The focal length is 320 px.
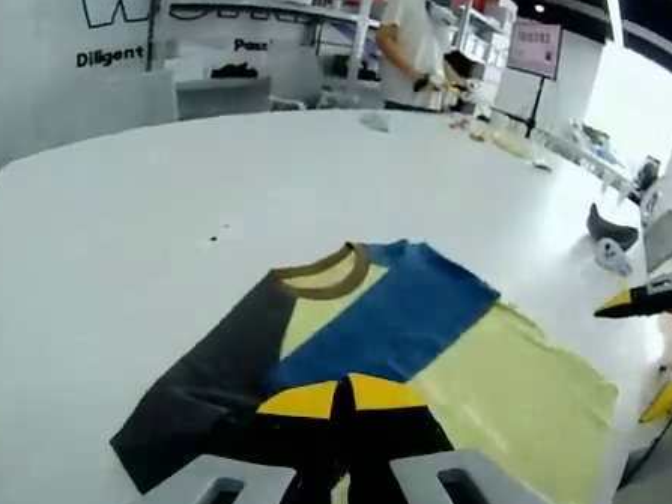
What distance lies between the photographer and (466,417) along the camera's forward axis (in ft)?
0.839

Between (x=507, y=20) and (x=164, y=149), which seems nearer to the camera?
(x=164, y=149)

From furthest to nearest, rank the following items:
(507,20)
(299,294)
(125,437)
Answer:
(507,20) → (299,294) → (125,437)

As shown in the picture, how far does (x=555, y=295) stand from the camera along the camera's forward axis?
0.425 meters

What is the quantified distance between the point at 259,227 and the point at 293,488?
413mm

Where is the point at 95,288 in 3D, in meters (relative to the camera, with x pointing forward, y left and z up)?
(0.295, 0.280, -0.046)

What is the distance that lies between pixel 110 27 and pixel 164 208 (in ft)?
7.243

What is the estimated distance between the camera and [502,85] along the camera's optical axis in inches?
148.09

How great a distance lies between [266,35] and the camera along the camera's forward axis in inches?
87.11

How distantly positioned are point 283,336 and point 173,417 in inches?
5.34

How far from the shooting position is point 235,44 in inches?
82.65

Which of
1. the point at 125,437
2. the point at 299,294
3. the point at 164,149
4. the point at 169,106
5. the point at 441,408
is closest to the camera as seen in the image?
the point at 125,437

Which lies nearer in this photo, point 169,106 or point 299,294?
point 299,294

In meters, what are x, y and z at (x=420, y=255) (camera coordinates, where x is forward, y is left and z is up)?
(0.447, -0.121, -0.005)

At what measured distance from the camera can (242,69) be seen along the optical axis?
5.894 ft

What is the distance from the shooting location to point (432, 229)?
0.519 metres

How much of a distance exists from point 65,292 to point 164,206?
0.217m

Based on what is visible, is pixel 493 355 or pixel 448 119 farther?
pixel 448 119

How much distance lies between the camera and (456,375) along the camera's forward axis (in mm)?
295

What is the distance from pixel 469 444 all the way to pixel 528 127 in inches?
84.31

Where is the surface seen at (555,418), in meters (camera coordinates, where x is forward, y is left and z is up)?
(0.251, -0.241, -0.185)

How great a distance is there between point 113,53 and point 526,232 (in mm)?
2590

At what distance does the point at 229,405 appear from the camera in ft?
0.727
